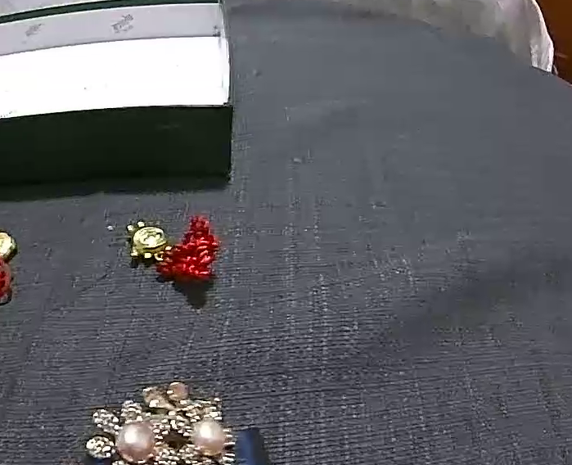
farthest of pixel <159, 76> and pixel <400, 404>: pixel <159, 76>
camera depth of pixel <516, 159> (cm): 27.0
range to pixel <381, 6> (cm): 56.4
